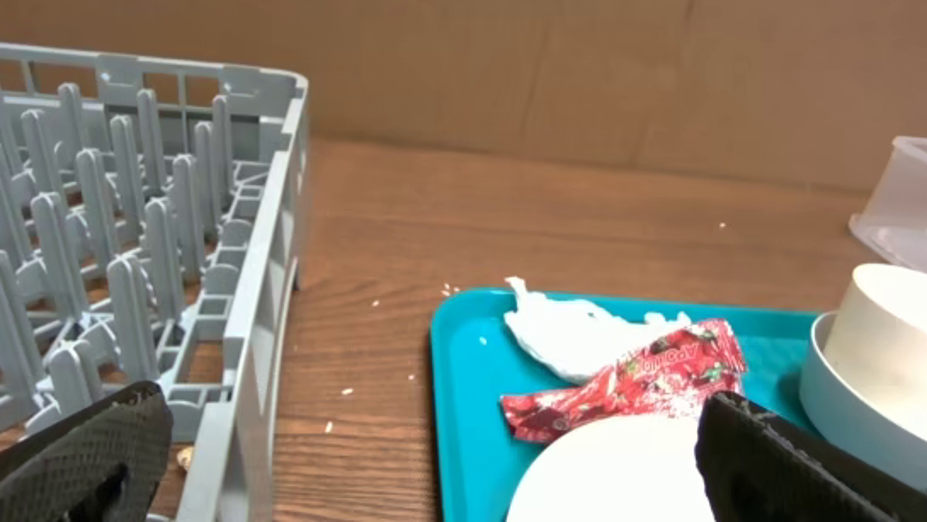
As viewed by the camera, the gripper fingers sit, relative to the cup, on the left.
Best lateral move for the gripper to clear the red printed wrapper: left.
